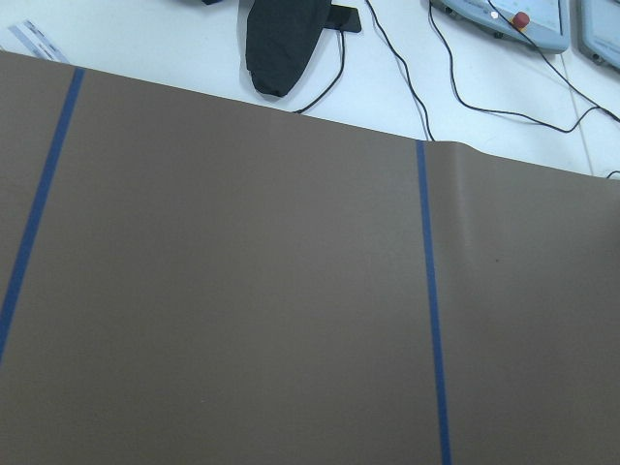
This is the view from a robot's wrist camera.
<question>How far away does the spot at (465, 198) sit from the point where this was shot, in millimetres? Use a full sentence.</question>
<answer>The camera sees the spot at (465, 198) at a depth of 544 millimetres.</answer>
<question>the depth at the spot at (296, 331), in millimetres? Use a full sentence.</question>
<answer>From where the picture was taken, the spot at (296, 331) is about 438 millimetres away.</answer>
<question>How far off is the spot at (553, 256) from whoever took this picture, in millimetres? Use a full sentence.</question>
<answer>In this image, the depth of the spot at (553, 256) is roughly 542 millimetres.</answer>
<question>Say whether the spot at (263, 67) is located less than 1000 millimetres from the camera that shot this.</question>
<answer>Yes.</answer>
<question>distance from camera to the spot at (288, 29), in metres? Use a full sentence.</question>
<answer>The spot at (288, 29) appears at a camera distance of 0.63 metres.</answer>
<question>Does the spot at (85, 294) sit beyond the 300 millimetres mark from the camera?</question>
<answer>Yes.</answer>
